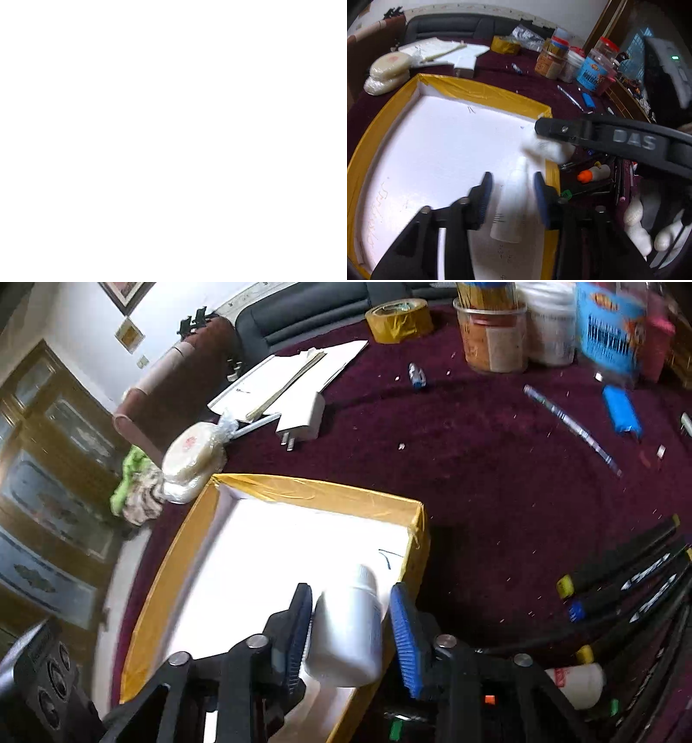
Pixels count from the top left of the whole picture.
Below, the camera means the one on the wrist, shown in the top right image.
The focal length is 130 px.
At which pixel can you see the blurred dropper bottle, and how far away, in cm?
(513, 200), 11.2 cm

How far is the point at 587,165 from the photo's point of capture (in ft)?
0.70

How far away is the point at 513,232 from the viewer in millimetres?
93

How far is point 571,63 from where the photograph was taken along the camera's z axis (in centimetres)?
34.3

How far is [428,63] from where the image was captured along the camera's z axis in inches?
9.41

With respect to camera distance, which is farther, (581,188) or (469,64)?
(469,64)

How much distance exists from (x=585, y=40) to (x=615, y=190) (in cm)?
180.3

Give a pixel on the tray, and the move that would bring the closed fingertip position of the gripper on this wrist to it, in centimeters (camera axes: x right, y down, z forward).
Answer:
(485,95), offset (-4.1, -10.5, 5.7)

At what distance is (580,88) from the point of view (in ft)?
1.34

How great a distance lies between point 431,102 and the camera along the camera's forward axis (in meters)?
0.18

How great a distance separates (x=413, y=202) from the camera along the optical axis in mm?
98

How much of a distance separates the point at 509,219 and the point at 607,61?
51.3 cm

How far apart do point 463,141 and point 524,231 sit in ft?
0.41

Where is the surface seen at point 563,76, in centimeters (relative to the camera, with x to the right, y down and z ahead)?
(16.9, -21.9, 38.1)

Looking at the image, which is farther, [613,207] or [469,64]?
[469,64]

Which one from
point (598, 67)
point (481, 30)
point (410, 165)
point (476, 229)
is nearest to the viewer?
point (476, 229)

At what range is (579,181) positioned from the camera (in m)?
0.18

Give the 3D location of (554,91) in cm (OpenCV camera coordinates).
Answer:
(11.2, -13.6, 33.0)

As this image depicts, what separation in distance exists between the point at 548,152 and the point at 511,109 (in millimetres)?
103
